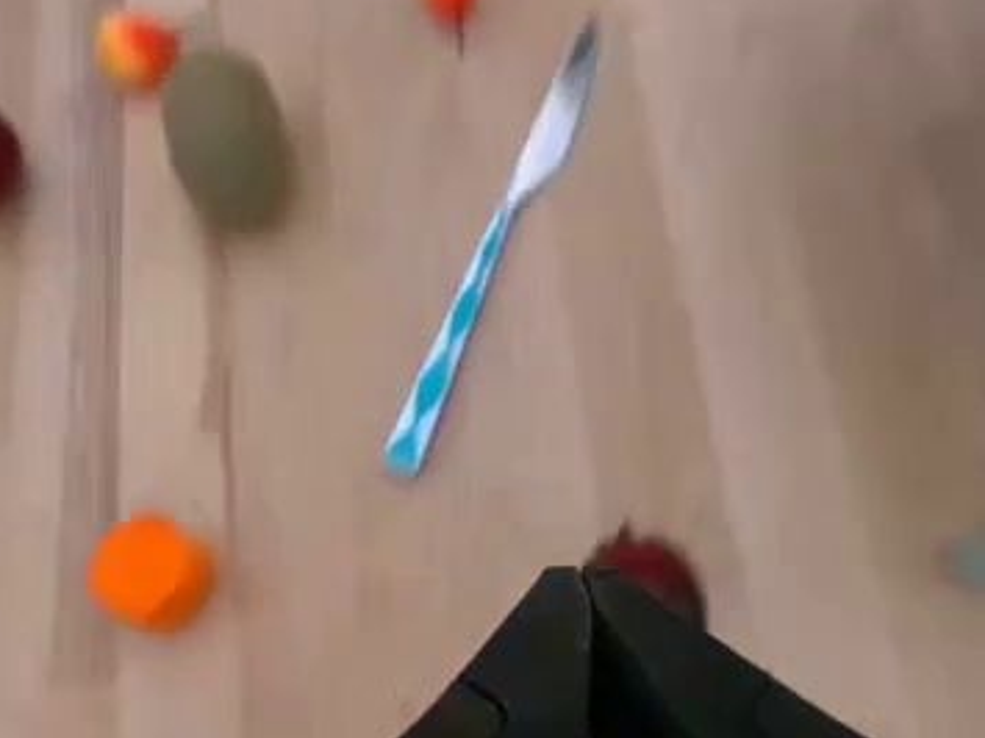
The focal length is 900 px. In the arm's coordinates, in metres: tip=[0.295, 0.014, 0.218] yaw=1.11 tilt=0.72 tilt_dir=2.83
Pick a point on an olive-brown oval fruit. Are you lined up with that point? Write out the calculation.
Olive-brown oval fruit: at (217, 101)
Spot straight below the gripper: (602, 712)
Error right in the image: about -0.141 m
Error up in the image: about 0.230 m
Image right, in the arm's axes = (cos(yaw), sin(yaw)) = (cos(1.11), sin(1.11)) = (0.445, 0.896)
Image up, in the arm's axes = (-sin(yaw), cos(yaw)) = (-0.896, 0.445)
Move = error right * image right + error up * image up = -0.141 * (0.445, 0.896) + 0.230 * (-0.896, 0.445) = (-0.269, -0.024) m
Target = tip + move = (0.295, 0.014) + (-0.269, -0.024) = (0.026, -0.010) m
Distance to move = sqrt((-0.269)^2 + (-0.024)^2) = 0.270 m
Lined up (within 0.02 m)? 0.270 >= 0.02, so no
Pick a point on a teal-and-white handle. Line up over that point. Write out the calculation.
Teal-and-white handle: at (409, 445)
Spot straight below the gripper: (602, 712)
Error right in the image: about -0.069 m
Error up in the image: about 0.097 m
Image right, in the arm's axes = (cos(yaw), sin(yaw)) = (cos(1.11), sin(1.11)) = (0.445, 0.896)
Image up, in the arm's axes = (-sin(yaw), cos(yaw)) = (-0.896, 0.445)
Move = error right * image right + error up * image up = -0.069 * (0.445, 0.896) + 0.097 * (-0.896, 0.445) = (-0.118, -0.019) m
Target = tip + move = (0.295, 0.014) + (-0.118, -0.019) = (0.177, -0.005) m
Distance to move = sqrt((-0.118)^2 + (-0.019)^2) = 0.120 m
Already lined up (within 0.02 m)? 0.120 >= 0.02, so no
